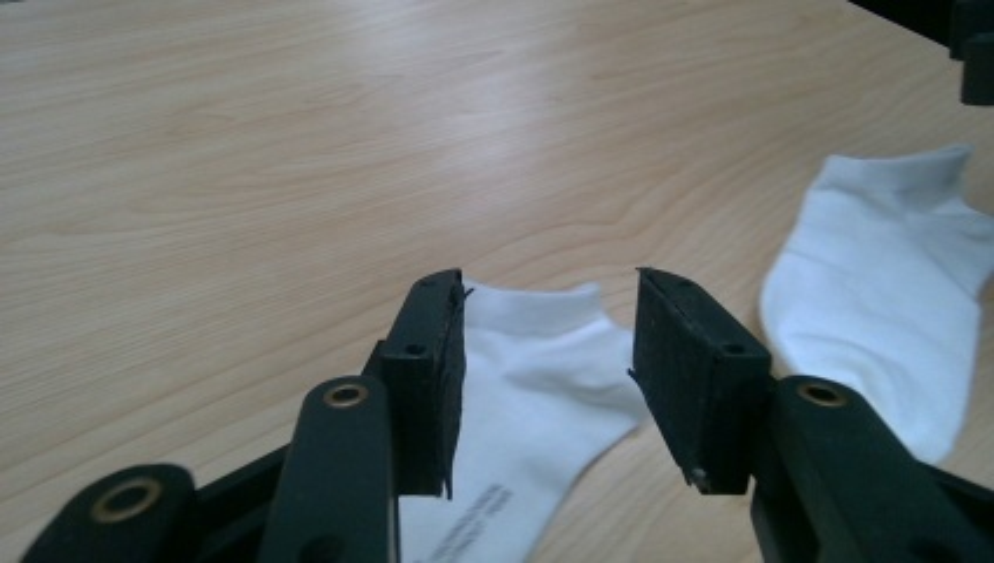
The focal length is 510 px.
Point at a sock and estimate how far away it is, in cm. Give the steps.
Pixel: (870, 310)
Edge pixels: (771, 270), (981, 310)
Apparent size = sqrt((981 - 771)^2 + (310 - 270)^2) = 214 px
True size: about 8.7 cm
Depth = focal length * true size / apparent size = 510 * 8.7 / 214 = 20.7 cm
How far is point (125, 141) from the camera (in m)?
0.254
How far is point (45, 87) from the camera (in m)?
0.276
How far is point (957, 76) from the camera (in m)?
0.348
